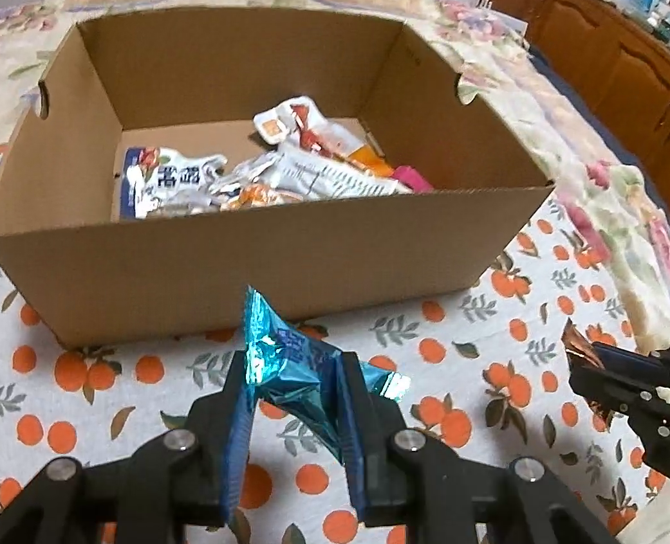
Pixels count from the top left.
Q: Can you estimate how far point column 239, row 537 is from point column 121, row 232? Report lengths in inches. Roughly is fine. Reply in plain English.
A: Around 7 inches.
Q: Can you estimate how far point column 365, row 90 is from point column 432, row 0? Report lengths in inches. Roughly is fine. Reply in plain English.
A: Around 28 inches.
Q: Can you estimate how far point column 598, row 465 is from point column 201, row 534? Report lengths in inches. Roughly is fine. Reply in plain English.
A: Around 12 inches.
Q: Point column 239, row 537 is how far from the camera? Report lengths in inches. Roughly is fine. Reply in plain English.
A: The camera is 7 inches from point column 239, row 537.
